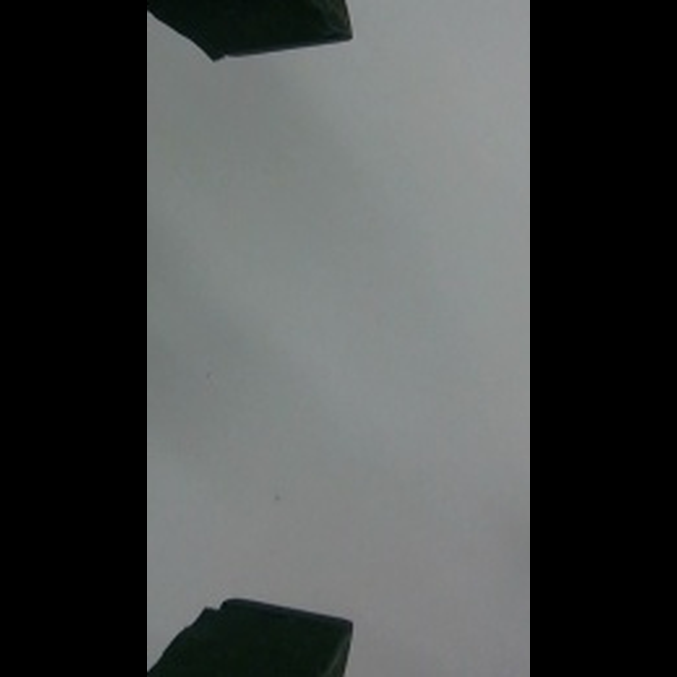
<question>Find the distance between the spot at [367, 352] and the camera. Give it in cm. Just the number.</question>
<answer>23.2</answer>
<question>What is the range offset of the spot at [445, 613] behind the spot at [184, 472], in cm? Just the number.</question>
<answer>7.1</answer>
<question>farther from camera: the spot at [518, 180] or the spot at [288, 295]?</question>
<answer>spot at [518, 180]</answer>
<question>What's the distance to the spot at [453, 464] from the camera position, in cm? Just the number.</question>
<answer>26.4</answer>
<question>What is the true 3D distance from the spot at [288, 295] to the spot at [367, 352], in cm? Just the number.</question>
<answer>4.3</answer>
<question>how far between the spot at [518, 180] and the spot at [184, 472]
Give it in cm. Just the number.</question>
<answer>21.2</answer>
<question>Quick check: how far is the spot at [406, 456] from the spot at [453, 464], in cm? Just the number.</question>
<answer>3.0</answer>
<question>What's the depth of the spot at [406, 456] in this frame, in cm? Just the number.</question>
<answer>24.7</answer>
